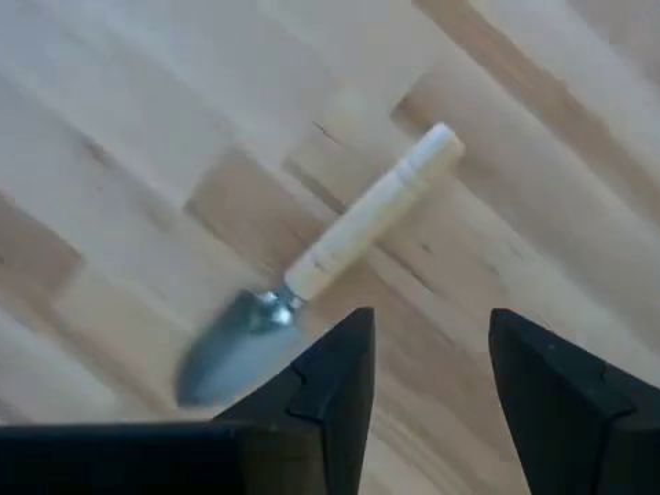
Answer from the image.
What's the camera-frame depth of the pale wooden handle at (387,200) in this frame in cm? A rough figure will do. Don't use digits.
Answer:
Twenty centimetres
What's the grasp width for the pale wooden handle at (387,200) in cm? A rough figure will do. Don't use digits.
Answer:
Two centimetres
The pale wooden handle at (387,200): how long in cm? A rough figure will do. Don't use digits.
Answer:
Ten centimetres
